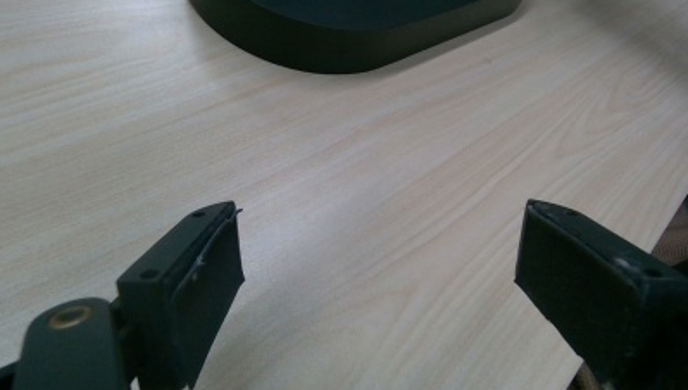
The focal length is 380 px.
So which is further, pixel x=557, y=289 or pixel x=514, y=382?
pixel x=514, y=382

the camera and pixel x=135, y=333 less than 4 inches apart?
yep

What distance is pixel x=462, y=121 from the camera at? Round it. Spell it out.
nine inches

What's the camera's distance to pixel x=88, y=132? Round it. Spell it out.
six inches

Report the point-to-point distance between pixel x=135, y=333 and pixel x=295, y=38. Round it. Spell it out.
six inches

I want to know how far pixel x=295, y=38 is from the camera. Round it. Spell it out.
seven inches

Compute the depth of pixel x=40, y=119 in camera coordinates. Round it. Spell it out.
six inches

